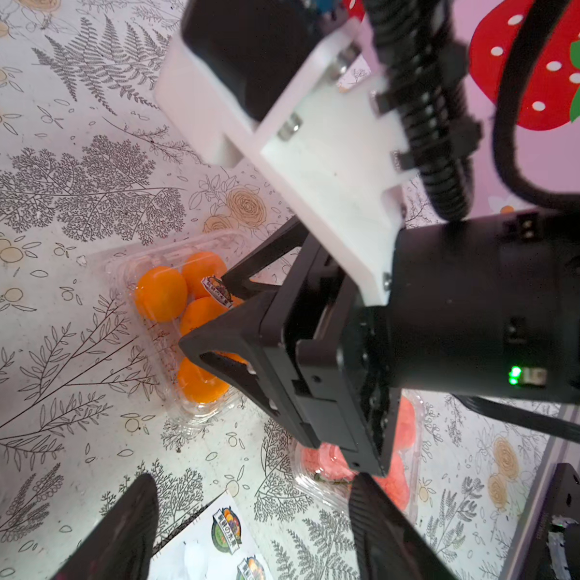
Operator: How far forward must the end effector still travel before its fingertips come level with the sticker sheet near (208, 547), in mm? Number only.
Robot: 40
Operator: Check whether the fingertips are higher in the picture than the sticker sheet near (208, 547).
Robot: yes
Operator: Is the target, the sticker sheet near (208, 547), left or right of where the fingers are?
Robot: left
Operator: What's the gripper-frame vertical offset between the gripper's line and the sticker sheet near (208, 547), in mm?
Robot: 107 down
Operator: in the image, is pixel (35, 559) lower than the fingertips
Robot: yes
